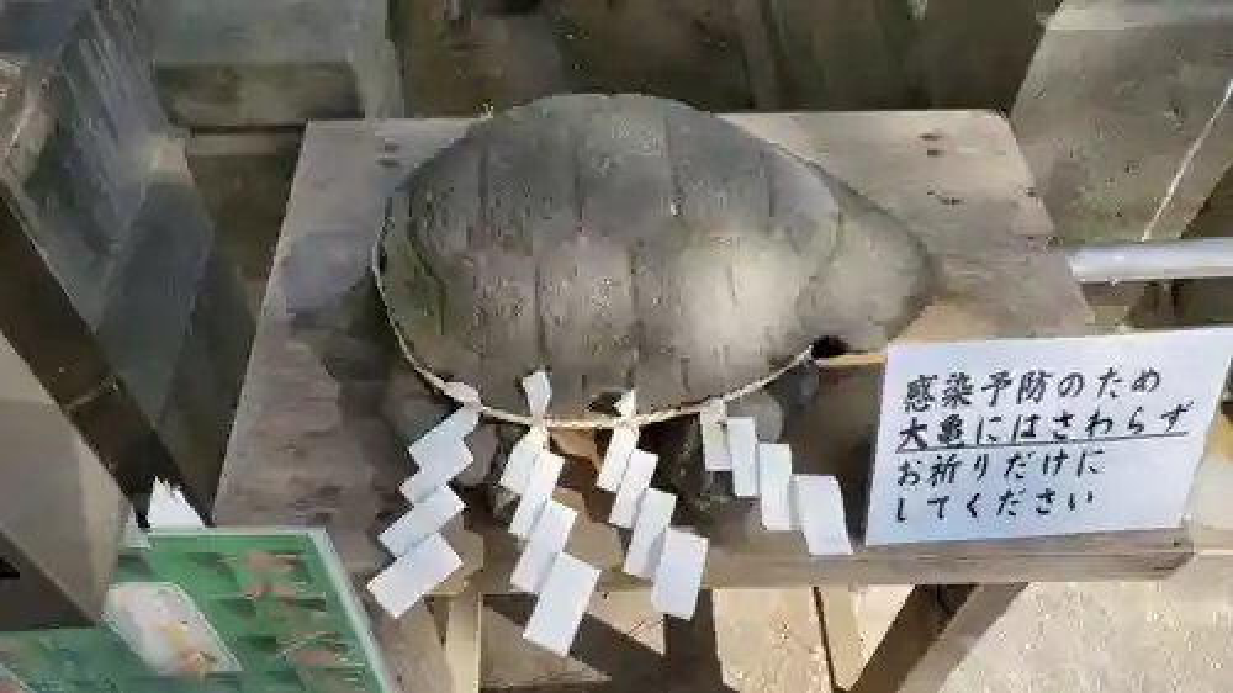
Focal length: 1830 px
Report the longest visible dimension of the turtle shell located at 634,257.
1: 0.4 meters 2: 0.8 meters
1: 0.4 meters

What's the camera's distance to the turtle shell located at 634,257?
1: 1.4 meters 2: 2.8 meters
1: 1.4 meters

